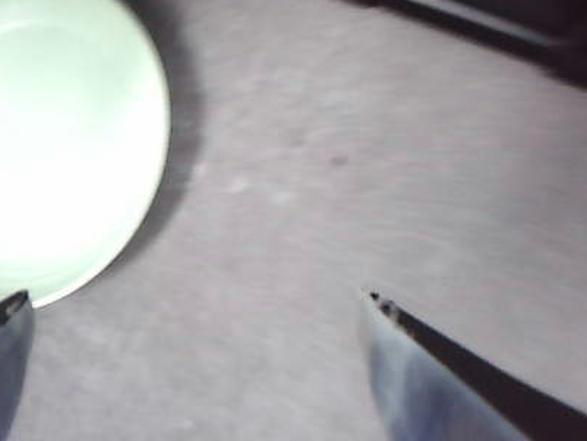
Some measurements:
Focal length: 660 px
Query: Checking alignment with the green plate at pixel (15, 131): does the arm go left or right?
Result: Should be left.
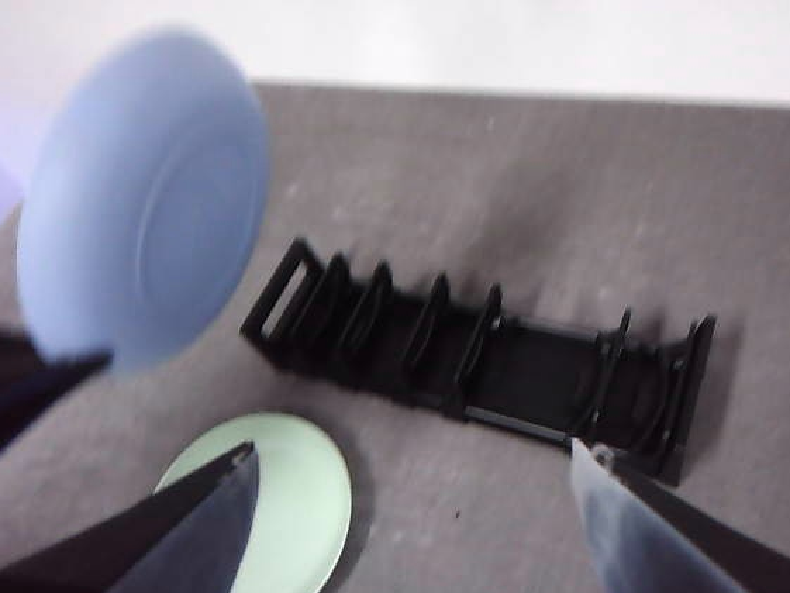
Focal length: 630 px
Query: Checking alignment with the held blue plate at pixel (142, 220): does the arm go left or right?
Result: Should be left.
